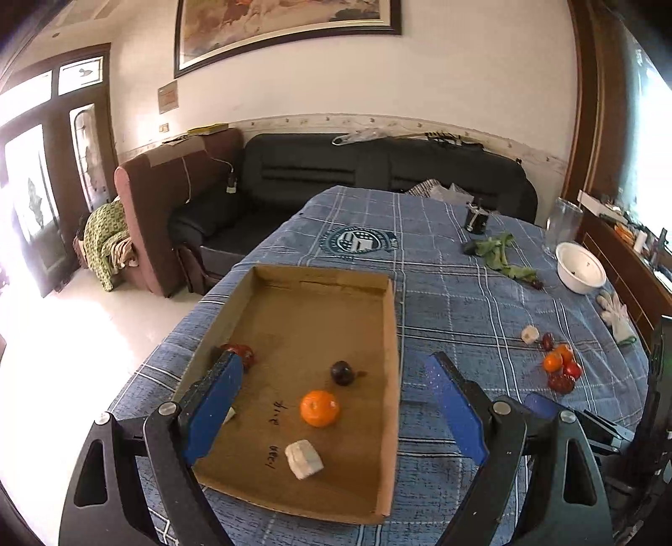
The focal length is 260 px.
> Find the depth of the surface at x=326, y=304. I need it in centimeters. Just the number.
36.0
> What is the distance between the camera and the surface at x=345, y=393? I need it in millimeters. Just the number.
252
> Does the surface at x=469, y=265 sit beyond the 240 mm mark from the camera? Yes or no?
yes
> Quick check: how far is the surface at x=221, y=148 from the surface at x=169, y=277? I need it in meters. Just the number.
0.909
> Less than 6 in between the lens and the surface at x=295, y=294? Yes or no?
no
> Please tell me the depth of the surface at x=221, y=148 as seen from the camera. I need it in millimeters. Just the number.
1432
